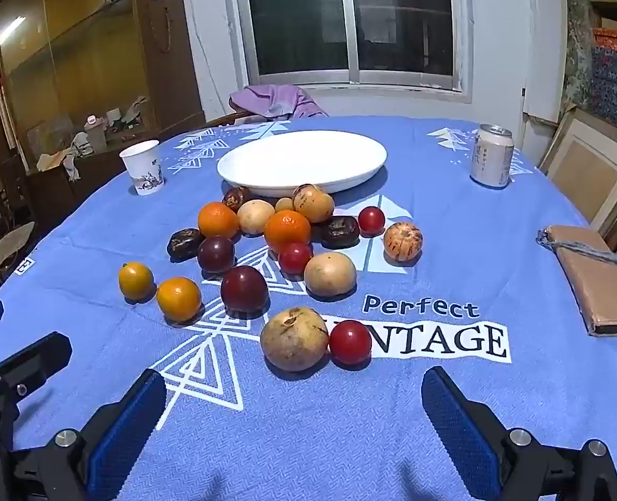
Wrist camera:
What distance is the surface at x=302, y=182 from the camera at? (Unit: cm)
45.1 centimetres
Can you tell how much farther the camera is from the surface at x=314, y=211 than from the surface at x=295, y=345? (Unit: cm)
12.2 centimetres
Judge whether the surface at x=368, y=15 lies more than 270 centimetres away from the camera. Yes or no?
no
The surface at x=248, y=79 — depth? (Unit: cm)
155.4 centimetres
Tell me the distance from the camera to the surface at x=442, y=468. (Unit: cm)
14.3 centimetres
Measure the surface at x=314, y=211 to the surface at x=295, y=345, straight line. (Unit: cm)
15.7 centimetres
Tell me the distance from the camera to the surface at x=448, y=197. (Unit: cm)
40.8 centimetres
how far between the surface at x=448, y=197 and the surface at x=368, y=15
(Unit: cm)
139.4 centimetres
